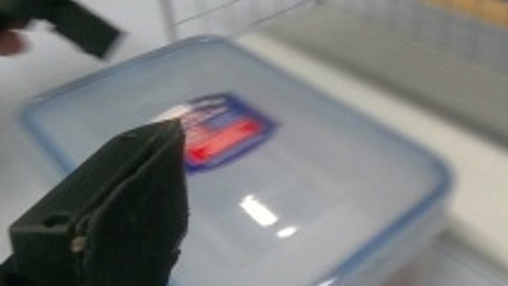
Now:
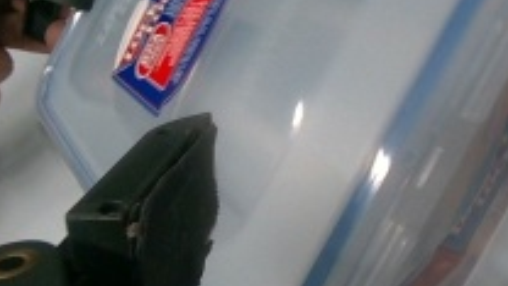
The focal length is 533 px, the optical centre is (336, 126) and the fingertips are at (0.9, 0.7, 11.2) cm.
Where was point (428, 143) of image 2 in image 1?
[354, 281]
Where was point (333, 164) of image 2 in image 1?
[303, 267]
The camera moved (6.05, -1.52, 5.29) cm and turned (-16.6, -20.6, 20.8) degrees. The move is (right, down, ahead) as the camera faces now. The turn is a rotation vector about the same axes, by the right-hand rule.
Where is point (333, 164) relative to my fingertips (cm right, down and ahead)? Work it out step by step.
In image 1: (303, 267)
Lens distortion: small
With the camera's turn undone = (303, 267) rotated by (16.6, 20.6, -20.8) degrees = (521, 81)
Parallax in x = 521 - 333 = 188 px
Pixels from centre = 521 - 336 = 185 px
Depth = (focal length * move right - pixels from centre * move ahead) / parallax = (533 * 6.05 - 185 * 5.29) / 188 = (3224.65 - 978.65) / 188 = 2246 / 188 = 11.9 cm
Right of the camera = (x - centre x) * depth / focal length = (333 - 336) * 11.9 / 533 = -0.1 cm
Down from the camera = (y - centre y) * depth / focal length = (164 - 126) * 11.9 / 533 = 0.8 cm
From the fingertips = (right, down, depth) - fingertips = (-0.1, 0.8, 11.9) - (0.9, 0.7, 11.2) = (-1.0, 0.1, 0.7) cm
Between the fingers? maybe
